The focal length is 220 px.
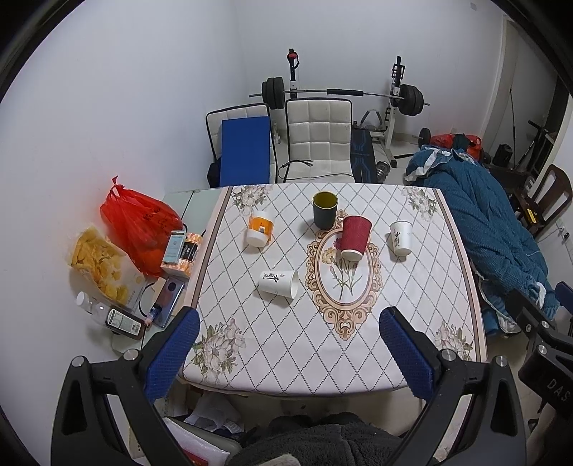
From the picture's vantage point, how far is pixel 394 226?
0.589 m

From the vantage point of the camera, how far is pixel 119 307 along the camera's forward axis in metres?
0.495

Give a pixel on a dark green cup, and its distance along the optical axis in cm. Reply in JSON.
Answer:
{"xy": [325, 210], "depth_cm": 58.4}

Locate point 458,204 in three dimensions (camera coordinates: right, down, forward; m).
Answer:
(1.161, -0.269, 1.154)

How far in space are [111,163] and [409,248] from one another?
3.156 ft

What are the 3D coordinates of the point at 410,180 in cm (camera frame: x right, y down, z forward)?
(106.9, -54.8, 164.4)

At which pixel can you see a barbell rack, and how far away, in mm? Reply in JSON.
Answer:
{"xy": [344, 92], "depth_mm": 1563}

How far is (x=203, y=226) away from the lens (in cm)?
72.6

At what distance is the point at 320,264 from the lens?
0.602 metres

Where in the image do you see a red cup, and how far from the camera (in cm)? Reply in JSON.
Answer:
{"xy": [355, 237], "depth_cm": 56.4}

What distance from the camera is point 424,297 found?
1.674ft

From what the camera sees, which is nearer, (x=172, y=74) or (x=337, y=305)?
(x=337, y=305)

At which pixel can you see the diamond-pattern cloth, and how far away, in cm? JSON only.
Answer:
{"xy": [322, 351], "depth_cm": 47.0}

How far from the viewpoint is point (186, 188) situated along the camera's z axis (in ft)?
3.416

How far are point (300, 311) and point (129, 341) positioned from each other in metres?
0.537

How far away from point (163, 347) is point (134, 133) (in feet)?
2.831

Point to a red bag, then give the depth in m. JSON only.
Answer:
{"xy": [138, 222], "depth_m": 0.550}

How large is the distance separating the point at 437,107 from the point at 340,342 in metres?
2.684

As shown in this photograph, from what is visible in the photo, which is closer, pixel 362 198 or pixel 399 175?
pixel 362 198

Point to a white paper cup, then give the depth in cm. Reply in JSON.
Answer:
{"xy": [400, 237], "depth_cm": 56.2}

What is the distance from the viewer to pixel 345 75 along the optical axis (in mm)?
1641

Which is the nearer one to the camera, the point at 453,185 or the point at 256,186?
the point at 256,186

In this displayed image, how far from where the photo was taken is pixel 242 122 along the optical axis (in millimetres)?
1117
